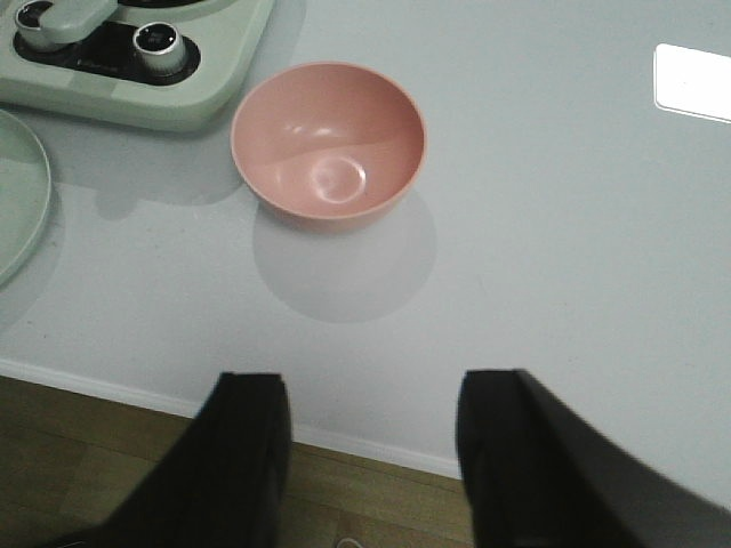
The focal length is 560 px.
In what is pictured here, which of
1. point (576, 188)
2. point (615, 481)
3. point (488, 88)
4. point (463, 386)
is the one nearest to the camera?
point (615, 481)

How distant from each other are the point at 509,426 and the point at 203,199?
0.370 meters

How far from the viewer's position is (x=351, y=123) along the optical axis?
0.431 meters

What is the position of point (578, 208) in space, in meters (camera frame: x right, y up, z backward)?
(0.168, 0.041, -0.439)

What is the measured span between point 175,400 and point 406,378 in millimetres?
150

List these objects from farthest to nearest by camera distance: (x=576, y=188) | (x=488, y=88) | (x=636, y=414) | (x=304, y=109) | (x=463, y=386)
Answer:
(x=488, y=88)
(x=576, y=188)
(x=304, y=109)
(x=636, y=414)
(x=463, y=386)

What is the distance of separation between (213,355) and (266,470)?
0.302 meters

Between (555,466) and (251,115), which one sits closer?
(555,466)

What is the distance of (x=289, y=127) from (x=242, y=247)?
3.72 inches

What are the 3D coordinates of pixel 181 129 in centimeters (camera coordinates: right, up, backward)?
(-13.3, 9.7, -41.7)

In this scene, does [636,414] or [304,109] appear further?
[304,109]

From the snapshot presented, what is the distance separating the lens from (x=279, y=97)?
0.408 metres

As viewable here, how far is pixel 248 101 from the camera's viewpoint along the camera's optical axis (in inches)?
15.48

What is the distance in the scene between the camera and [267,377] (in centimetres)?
11.0

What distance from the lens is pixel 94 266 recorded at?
0.401 metres

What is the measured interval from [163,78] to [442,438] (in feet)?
1.013

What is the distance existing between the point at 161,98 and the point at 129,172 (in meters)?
0.074

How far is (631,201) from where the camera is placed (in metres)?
0.443

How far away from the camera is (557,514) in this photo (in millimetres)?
80

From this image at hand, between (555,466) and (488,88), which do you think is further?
(488,88)

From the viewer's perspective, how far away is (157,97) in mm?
392

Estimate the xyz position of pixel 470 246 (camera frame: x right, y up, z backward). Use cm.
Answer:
(8.1, 1.1, -42.0)

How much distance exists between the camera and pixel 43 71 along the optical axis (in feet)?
1.300
